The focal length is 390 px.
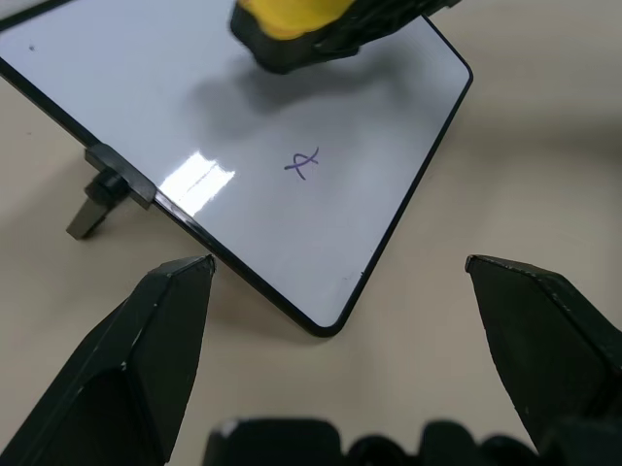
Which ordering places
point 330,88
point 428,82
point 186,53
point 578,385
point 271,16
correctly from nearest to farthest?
point 578,385 < point 271,16 < point 186,53 < point 330,88 < point 428,82

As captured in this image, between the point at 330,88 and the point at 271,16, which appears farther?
the point at 330,88

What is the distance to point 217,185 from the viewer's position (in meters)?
0.181

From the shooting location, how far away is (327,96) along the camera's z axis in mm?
234

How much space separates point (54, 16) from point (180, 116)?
6.3 centimetres

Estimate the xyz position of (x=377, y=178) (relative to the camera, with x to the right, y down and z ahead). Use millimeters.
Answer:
(41, -35, 236)

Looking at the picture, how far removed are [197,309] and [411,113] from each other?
230mm

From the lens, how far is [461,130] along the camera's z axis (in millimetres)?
295

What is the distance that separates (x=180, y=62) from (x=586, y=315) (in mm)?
193

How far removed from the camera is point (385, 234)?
0.225 m

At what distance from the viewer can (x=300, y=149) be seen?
8.34 inches

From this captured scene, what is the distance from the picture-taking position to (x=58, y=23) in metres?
0.161

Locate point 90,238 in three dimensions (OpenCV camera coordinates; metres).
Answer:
(-0.128, 0.002, 0.222)

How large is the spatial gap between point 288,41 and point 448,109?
0.590ft

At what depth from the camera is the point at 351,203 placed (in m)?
0.219

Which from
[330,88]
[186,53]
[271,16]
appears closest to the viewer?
[271,16]

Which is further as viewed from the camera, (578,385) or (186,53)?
(186,53)

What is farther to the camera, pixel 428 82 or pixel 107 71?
pixel 428 82

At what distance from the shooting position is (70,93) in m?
0.157

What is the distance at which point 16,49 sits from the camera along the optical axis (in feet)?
0.490

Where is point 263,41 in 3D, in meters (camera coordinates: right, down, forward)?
(-0.020, -0.082, 0.160)

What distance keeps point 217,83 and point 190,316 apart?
5.88 inches

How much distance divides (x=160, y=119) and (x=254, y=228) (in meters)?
0.066
